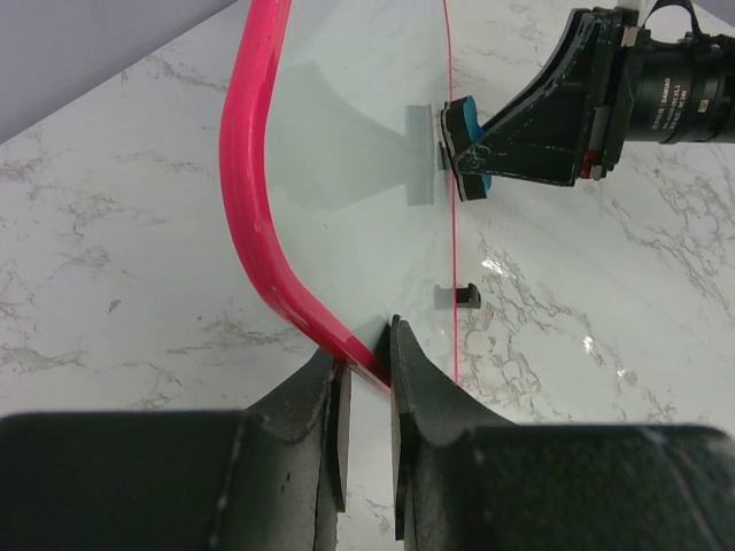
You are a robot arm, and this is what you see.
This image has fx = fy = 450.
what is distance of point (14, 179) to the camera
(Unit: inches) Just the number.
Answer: 14.1
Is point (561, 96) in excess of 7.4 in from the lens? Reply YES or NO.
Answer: YES.
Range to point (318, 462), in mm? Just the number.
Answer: 63
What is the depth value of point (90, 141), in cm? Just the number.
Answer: 38.2
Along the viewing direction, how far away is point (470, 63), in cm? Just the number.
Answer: 50.7
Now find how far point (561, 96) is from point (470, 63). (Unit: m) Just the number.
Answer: 0.263
